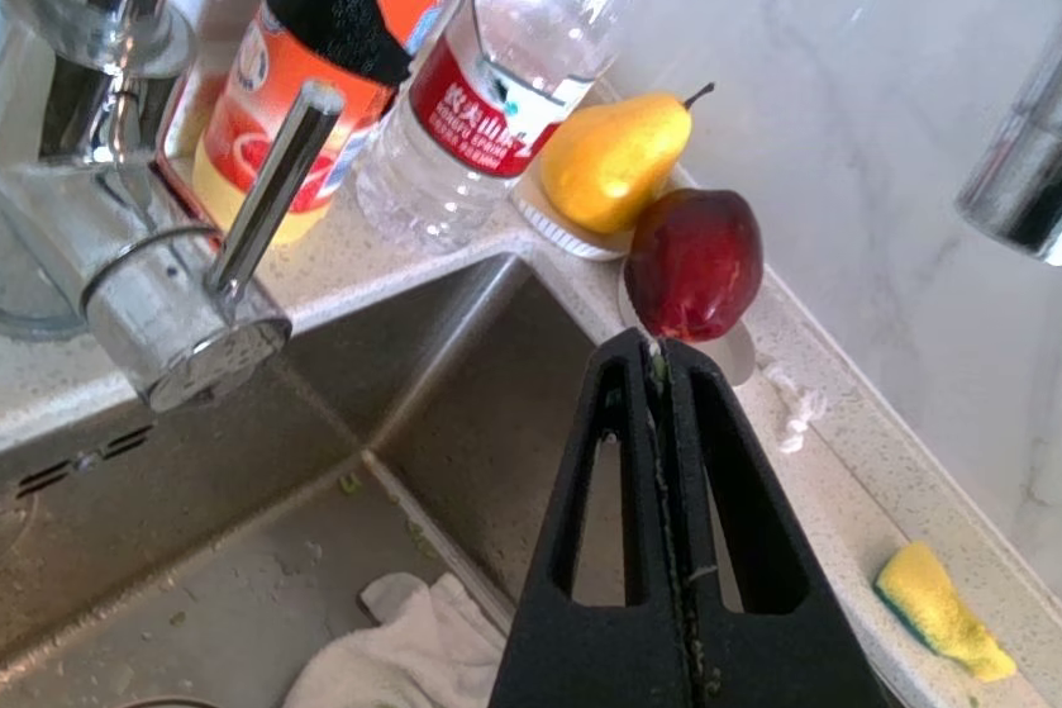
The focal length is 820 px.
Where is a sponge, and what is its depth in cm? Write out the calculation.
Location: (942, 611)
Opposite edges: (892, 556), (993, 682)
Size in the image = √((993 - 892)² + (682 - 556)²) = 161 px
Physical size ≈ 9.6 cm
Depth = focal length × physical size / size in the image = 820 × 9.6 / 161 = 48.9 cm
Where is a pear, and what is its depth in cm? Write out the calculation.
Location: (612, 156)
Opposite edges: (564, 218), (661, 93)
Size in the image = √((661 - 564)² + (218 - 93)²) = 158 px
Physical size ≈ 8.9 cm
Depth = focal length × physical size / size in the image = 820 × 8.9 / 158 = 46.2 cm
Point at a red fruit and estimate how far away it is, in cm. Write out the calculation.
Location: (693, 264)
Opposite edges: (623, 266), (763, 266)
Size in the image = 763 - 623 = 140 px
Physical size ≈ 8.0 cm
Depth = focal length × physical size / size in the image = 820 × 8.0 / 140 = 46.9 cm
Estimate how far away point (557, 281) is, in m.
0.468
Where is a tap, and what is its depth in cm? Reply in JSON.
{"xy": [142, 283], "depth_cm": 21.0}
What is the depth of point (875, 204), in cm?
48.4
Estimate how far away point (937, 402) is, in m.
0.512
